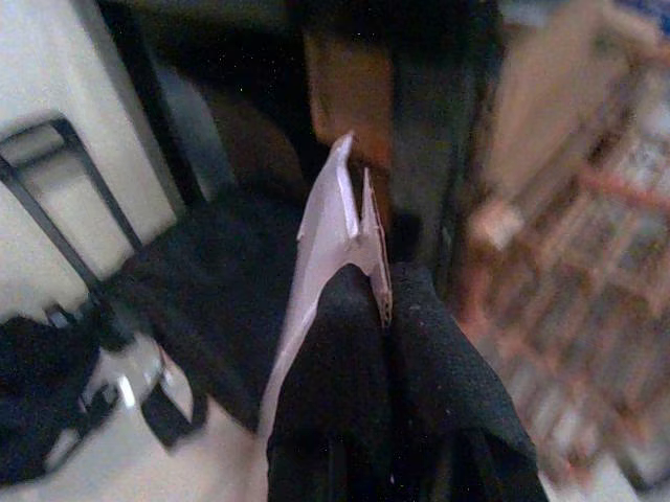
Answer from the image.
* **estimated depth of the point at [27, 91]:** 72.0 cm.
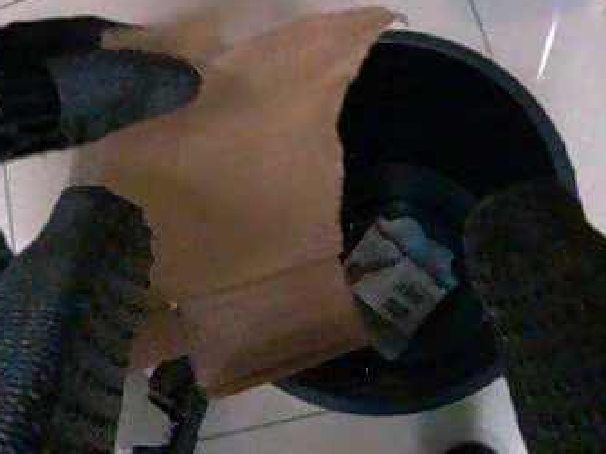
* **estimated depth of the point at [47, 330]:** 6.8 cm.
